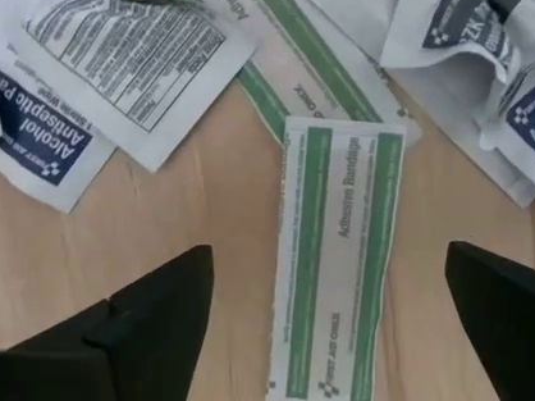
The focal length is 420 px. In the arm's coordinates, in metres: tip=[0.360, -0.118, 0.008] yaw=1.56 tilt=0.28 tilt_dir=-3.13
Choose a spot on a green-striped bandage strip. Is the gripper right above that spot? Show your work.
Green-striped bandage strip: at (333, 264)
Going straight down, the gripper lands at: (324, 250)
Gap right in the image ~ 0.003 m
Gap up in the image ~ -0.005 m
Image right, in the arm's axes = (cos(yaw), sin(yaw)) = (cos(1.56), sin(1.56)) = (0.011, 1.000)
Image up, in the arm's axes = (-sin(yaw), cos(yaw)) = (-1.000, 0.011)
Move = gap right * image right + gap up * image up = 0.003 * (0.011, 1.000) + (-0.005) * (-1.000, 0.011) = (0.005, 0.003) m
Goal = tip + move = (0.360, -0.118) + (0.005, 0.003) = (0.365, -0.115) m
Distance to move = sqrt(0.005**2 + 0.003**2) = 0.006 m
Lined up (within 0.02 m)? 0.006 < 0.02, so yes
